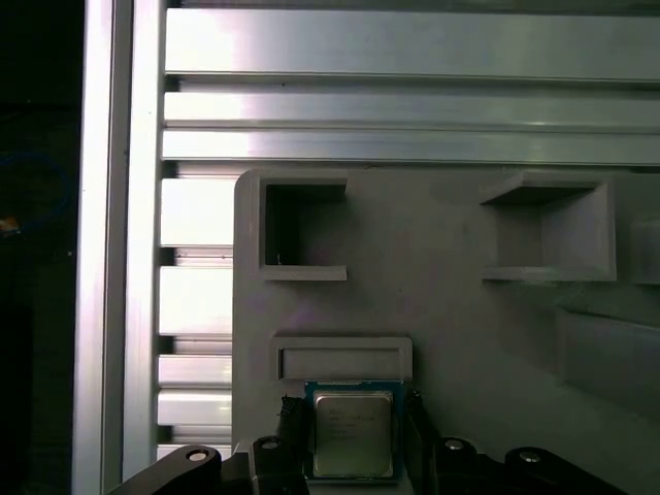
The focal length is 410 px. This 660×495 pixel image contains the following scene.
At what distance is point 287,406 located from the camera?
0.463 ft

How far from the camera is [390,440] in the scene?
14.4 cm

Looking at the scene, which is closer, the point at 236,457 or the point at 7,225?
the point at 236,457

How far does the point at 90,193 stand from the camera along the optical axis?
186 millimetres

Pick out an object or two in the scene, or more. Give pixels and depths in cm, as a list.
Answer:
- cpu [353, 434]: 14.4 cm
- grey fixture block [443, 310]: 17.9 cm

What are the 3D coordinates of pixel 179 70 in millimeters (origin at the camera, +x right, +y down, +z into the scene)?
(-70, -85, 189)

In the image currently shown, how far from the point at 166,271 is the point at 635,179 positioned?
218 mm

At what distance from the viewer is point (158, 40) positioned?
0.620 ft

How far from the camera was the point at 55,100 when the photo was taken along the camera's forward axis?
3.442ft

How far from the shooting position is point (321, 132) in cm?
18.9

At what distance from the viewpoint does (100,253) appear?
0.607ft

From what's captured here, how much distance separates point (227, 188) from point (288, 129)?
0.129 ft

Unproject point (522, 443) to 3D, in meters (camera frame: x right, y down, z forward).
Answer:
(0.085, 0.084, 0.178)

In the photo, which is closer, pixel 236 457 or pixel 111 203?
pixel 236 457

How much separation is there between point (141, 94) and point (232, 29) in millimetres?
52

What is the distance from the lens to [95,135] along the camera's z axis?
18.6 centimetres

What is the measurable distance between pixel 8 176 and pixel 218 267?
1.179 m

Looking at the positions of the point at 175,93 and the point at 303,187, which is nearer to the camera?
the point at 303,187
